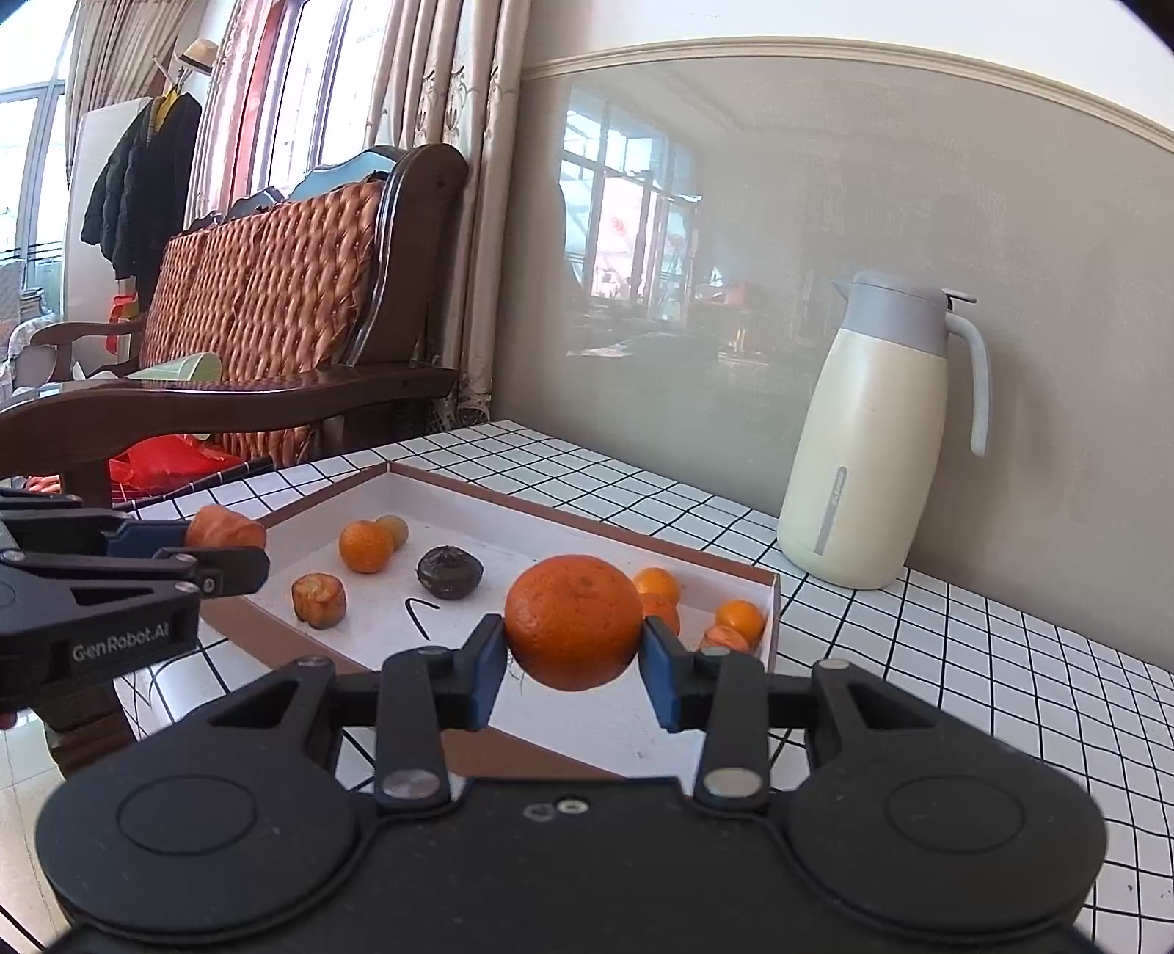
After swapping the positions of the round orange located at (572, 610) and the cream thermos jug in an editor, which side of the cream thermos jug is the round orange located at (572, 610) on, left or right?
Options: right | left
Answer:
right
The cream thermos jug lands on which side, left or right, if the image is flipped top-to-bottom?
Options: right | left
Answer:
right
